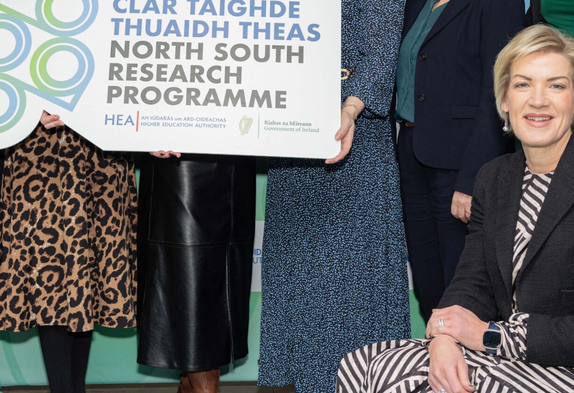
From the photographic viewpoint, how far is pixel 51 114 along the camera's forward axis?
2.99 m

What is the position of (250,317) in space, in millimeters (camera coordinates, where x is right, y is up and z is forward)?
(-162, -527, 4080)

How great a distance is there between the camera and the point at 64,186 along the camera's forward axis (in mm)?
3064

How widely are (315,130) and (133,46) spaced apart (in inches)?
26.5

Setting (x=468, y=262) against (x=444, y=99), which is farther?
(x=444, y=99)

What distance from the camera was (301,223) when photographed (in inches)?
131

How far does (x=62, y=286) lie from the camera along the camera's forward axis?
10.0ft

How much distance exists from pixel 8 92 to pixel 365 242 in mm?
1337

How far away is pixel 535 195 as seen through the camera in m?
2.36

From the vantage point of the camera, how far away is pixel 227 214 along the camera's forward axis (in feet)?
10.6

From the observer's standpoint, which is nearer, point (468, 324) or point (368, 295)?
point (468, 324)

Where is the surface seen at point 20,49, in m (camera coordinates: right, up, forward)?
(-0.89, 0.49, 3.00)

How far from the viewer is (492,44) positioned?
313cm

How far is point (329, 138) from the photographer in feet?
10.1

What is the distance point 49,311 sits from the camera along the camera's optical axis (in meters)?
3.05

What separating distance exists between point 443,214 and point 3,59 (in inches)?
62.0

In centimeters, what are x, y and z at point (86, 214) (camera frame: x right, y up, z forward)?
(-68, -6, 308)

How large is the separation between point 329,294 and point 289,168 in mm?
466

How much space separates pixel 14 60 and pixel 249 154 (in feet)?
2.78

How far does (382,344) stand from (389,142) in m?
1.11
